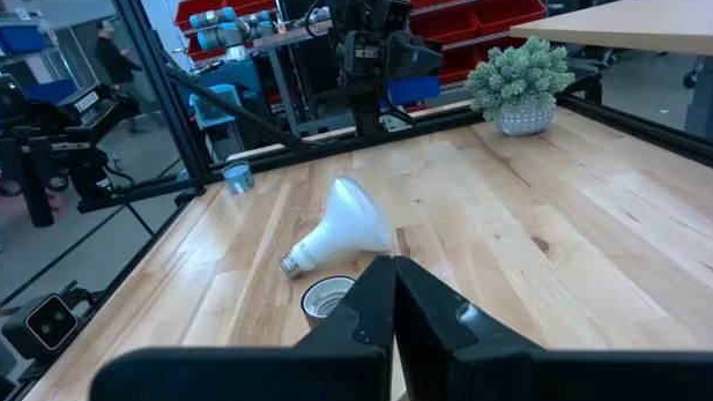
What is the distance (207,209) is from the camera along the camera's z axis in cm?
62.8

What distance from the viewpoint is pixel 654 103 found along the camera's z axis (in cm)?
237.1

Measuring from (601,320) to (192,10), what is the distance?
3.168 m

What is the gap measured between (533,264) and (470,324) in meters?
0.313

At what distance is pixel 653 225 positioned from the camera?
1.152 feet

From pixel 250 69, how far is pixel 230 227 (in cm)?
193.3

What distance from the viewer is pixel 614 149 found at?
49.9 cm

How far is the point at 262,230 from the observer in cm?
52.1

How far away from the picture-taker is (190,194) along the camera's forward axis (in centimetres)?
71.3

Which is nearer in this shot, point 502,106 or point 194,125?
point 502,106

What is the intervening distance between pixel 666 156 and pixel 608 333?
31.4 cm

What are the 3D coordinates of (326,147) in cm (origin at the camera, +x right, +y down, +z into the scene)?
(-5.8, -10.2, 72.7)

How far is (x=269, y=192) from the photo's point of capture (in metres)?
0.634

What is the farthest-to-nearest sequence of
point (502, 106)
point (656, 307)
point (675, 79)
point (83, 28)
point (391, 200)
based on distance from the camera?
point (83, 28) → point (675, 79) → point (502, 106) → point (391, 200) → point (656, 307)

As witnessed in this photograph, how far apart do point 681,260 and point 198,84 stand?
0.735 meters

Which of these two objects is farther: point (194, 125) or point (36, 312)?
point (194, 125)

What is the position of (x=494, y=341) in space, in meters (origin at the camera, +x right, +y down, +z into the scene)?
(0.022, 0.023, 0.060)

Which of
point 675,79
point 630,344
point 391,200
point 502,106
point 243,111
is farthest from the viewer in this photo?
point 675,79

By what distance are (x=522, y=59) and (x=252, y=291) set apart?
1.598 feet

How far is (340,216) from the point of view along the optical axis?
0.382 m

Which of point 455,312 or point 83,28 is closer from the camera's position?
point 455,312

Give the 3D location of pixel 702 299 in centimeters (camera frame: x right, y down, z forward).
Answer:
(25.1, 7.2, 27.0)

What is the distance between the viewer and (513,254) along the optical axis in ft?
1.182
